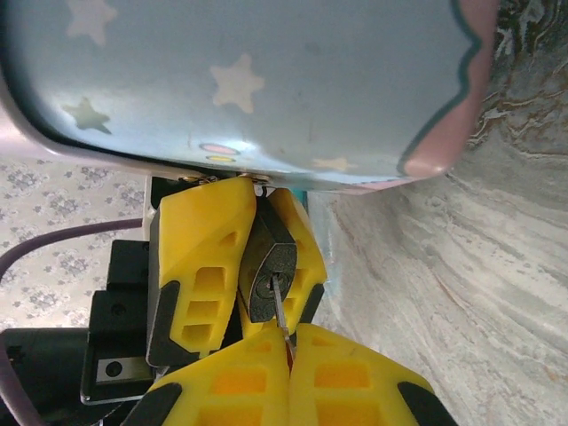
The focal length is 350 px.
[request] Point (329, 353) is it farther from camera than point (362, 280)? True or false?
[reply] False
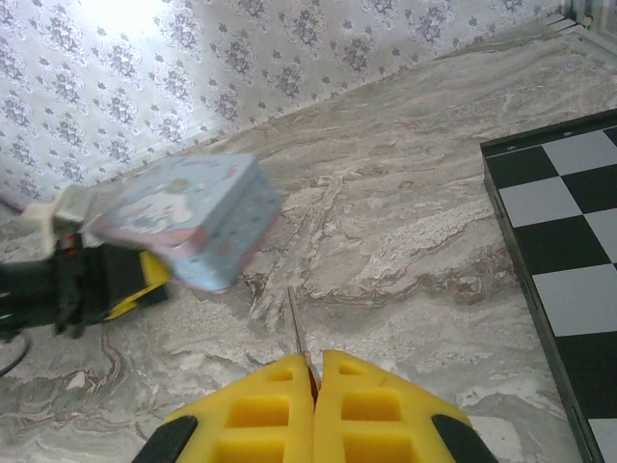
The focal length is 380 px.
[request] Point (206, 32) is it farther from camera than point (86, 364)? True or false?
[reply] True
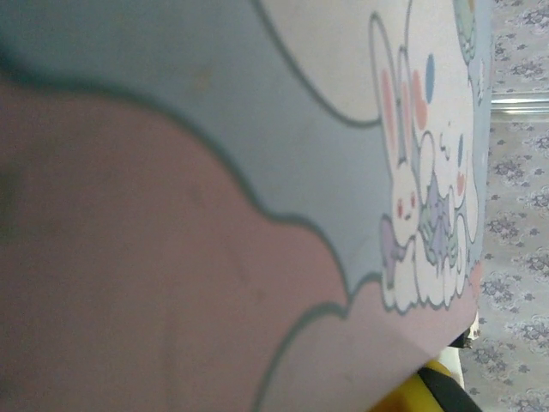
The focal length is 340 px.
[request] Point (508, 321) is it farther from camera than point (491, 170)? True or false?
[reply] False
